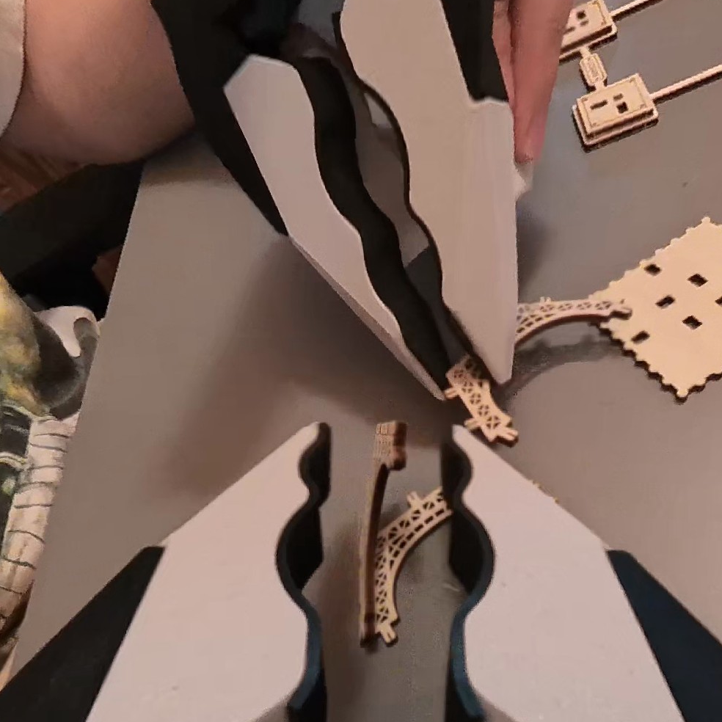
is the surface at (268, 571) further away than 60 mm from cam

yes

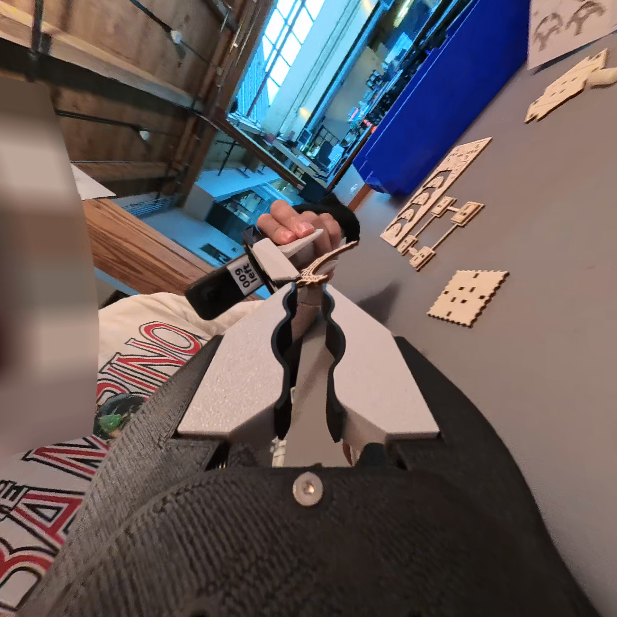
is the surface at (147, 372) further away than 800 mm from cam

no

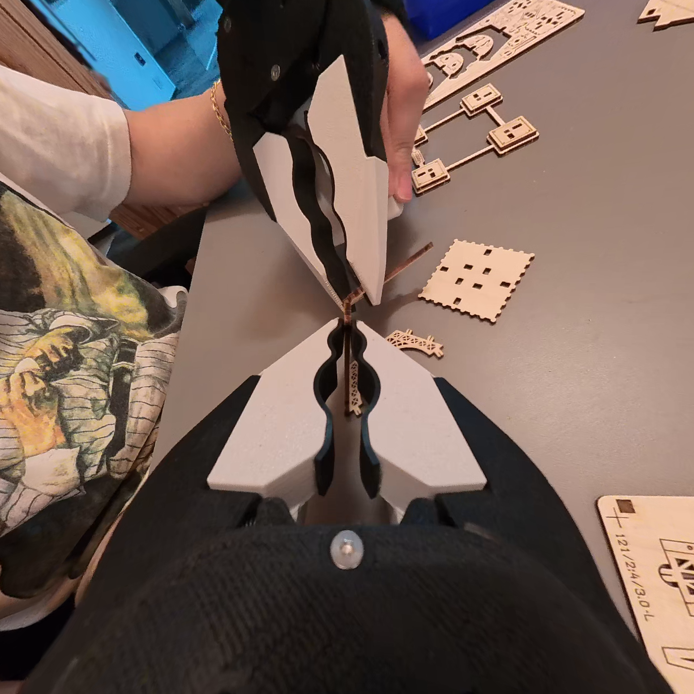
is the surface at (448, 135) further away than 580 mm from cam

no

